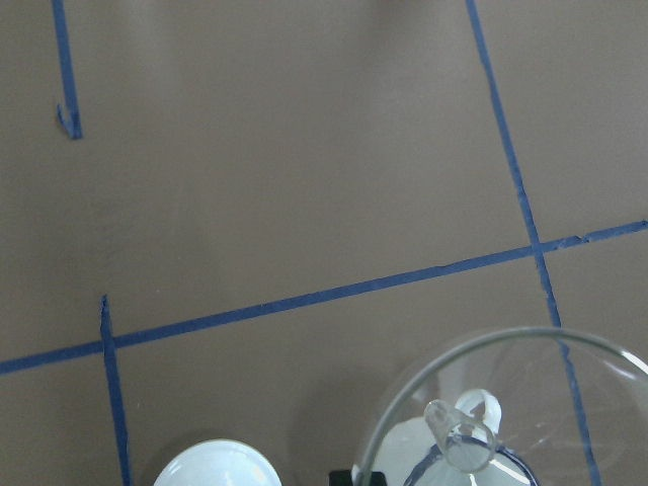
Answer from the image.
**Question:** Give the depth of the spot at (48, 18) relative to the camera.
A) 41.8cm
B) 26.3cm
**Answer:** A

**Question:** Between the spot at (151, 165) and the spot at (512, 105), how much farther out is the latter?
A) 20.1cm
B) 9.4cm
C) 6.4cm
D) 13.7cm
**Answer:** C

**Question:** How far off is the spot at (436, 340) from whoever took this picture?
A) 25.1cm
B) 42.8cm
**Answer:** B

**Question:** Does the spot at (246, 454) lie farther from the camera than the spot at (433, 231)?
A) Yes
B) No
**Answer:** B

